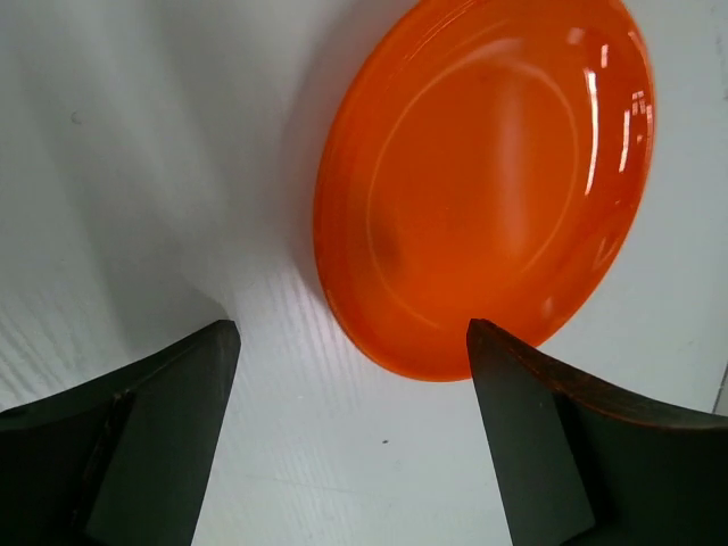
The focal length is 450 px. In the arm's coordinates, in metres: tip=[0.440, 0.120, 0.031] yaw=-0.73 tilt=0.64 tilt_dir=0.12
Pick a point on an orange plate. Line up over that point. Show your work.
Orange plate: at (486, 159)
Going straight down, the gripper lands at: (347, 325)
Gap right in the image: about 0.061 m
Gap up in the image: about 0.049 m
Image right, in the arm's axes = (cos(yaw), sin(yaw)) = (cos(-0.73), sin(-0.73)) = (0.745, -0.667)
Image up, in the arm's axes = (-sin(yaw), cos(yaw)) = (0.667, 0.745)
Move = gap right * image right + gap up * image up = 0.061 * (0.745, -0.667) + 0.049 * (0.667, 0.745) = (0.078, -0.004) m
Goal = tip + move = (0.440, 0.120) + (0.078, -0.004) = (0.518, 0.116) m
Length of the move = sqrt(0.078^2 + (-0.004)^2) = 0.078 m
Lined up before moving (within 0.02 m)? 0.078 >= 0.02, so no
